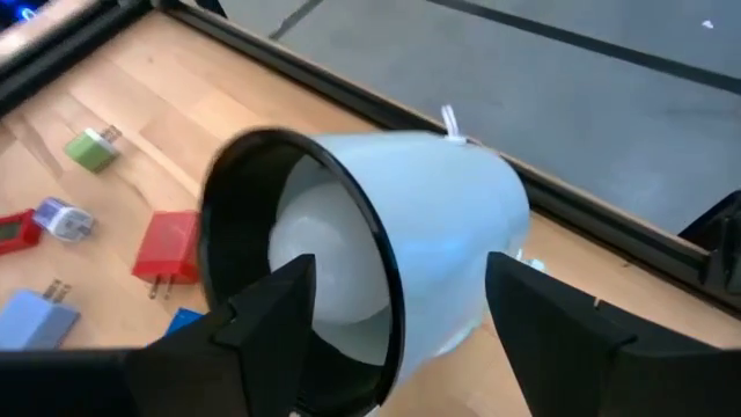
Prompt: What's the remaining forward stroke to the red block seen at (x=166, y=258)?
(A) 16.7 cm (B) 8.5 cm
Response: (A) 16.7 cm

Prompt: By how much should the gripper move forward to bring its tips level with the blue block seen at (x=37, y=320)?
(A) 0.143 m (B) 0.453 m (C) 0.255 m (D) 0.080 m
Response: (A) 0.143 m

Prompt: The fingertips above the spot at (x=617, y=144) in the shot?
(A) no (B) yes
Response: (A) no

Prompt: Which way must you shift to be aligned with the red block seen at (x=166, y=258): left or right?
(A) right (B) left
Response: (B) left

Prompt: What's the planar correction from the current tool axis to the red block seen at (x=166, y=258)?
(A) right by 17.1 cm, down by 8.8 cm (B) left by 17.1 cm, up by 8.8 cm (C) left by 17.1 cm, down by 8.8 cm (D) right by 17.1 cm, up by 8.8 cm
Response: (C) left by 17.1 cm, down by 8.8 cm

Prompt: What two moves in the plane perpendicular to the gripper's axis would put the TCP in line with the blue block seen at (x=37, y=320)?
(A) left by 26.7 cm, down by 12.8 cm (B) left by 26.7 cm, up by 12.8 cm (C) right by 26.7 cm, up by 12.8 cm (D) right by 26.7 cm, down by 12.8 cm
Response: (A) left by 26.7 cm, down by 12.8 cm

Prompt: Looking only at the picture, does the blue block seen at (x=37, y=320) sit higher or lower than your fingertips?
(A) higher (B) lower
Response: (B) lower

